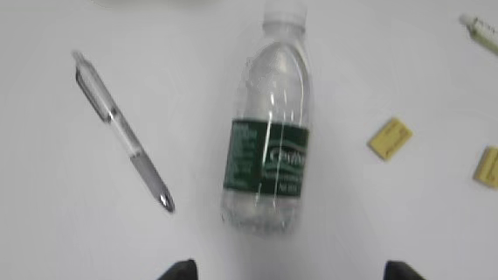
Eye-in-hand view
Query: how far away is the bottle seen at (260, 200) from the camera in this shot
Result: Estimated at 295 millimetres.
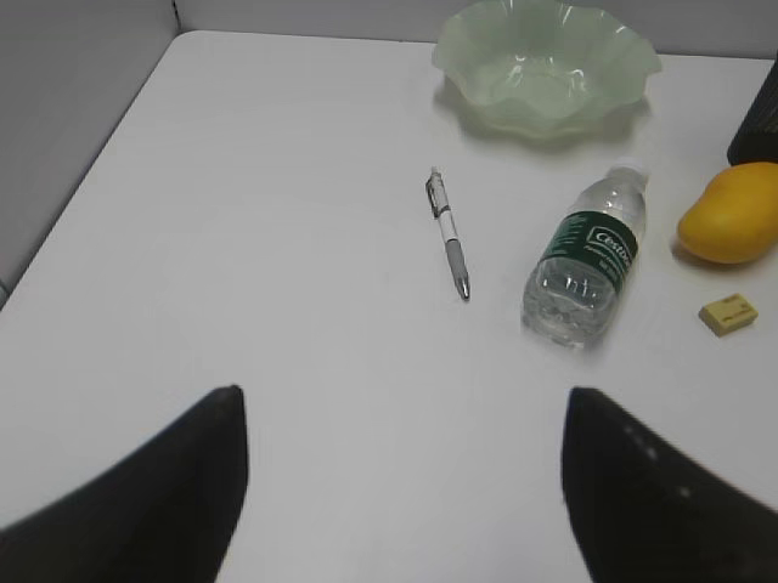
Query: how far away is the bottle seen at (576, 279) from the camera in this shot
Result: Estimated at 387 millimetres.
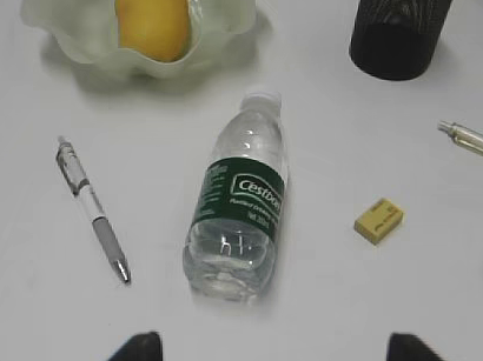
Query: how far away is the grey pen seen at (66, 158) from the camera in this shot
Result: Estimated at 451 millimetres.
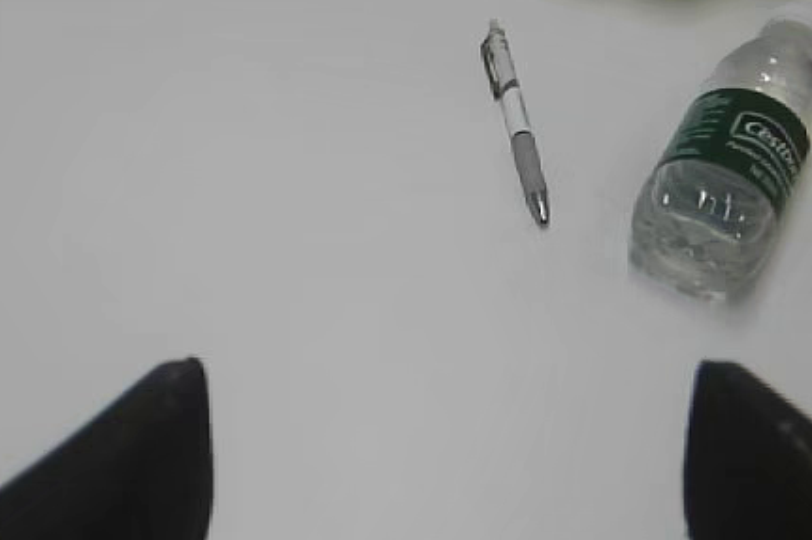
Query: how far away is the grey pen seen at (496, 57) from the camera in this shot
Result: Estimated at 512 millimetres.
